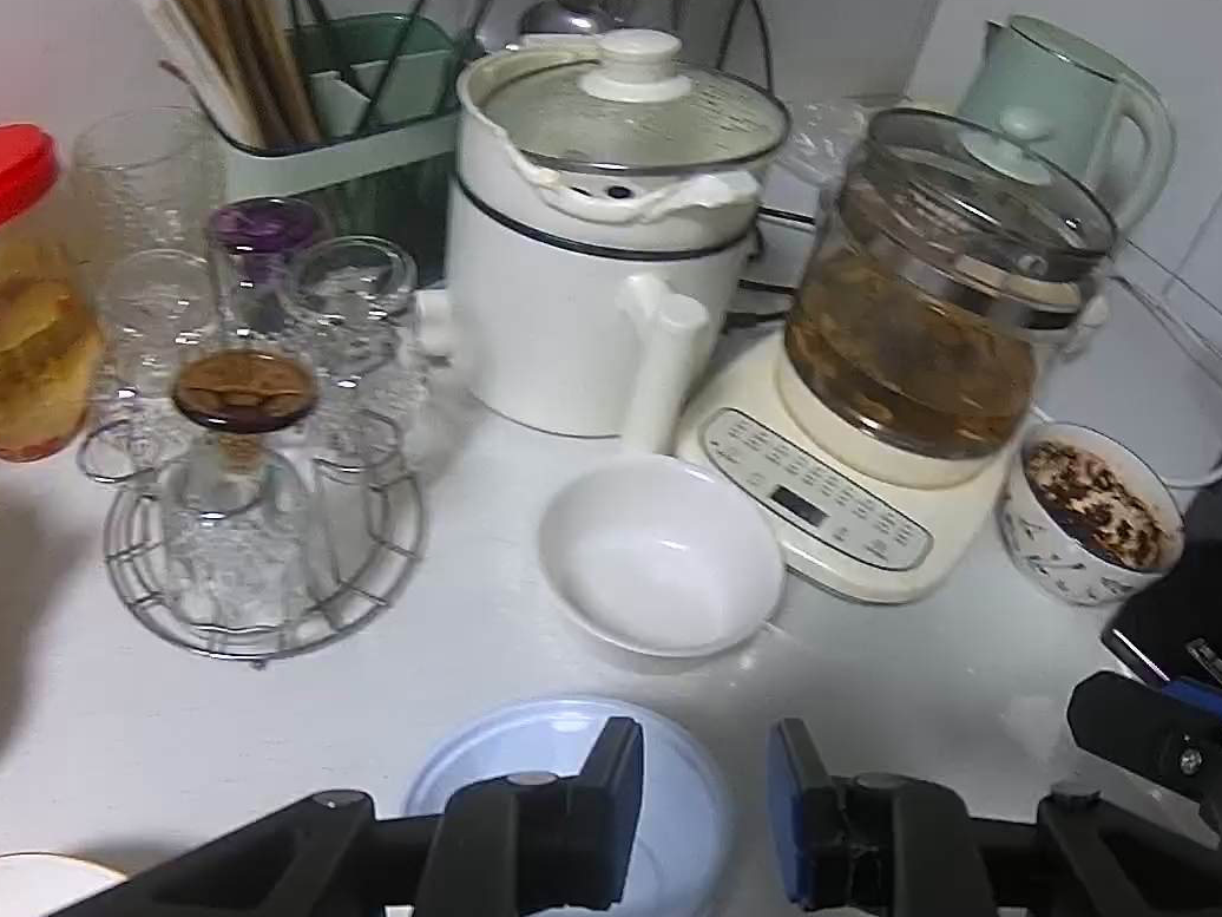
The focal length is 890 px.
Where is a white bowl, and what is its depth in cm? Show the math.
Position in the image: (659, 557)
Edges: (564, 607), (755, 511)
Size in pixels = sqrt((755 - 564)^2 + (607 - 511)^2) = 214 px
Physical size ≈ 10.5 cm
Distance = focal length * physical size / size in pixels = 890 * 10.5 / 214 = 43.7 cm
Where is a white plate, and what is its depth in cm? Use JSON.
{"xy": [44, 888], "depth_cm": 23.3}
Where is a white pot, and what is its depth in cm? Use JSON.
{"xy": [593, 286], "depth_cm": 42.2}
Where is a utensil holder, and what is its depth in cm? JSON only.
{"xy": [385, 184], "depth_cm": 46.7}
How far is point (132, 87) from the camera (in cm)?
38.5
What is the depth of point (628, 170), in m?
0.381
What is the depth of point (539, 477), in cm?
48.5
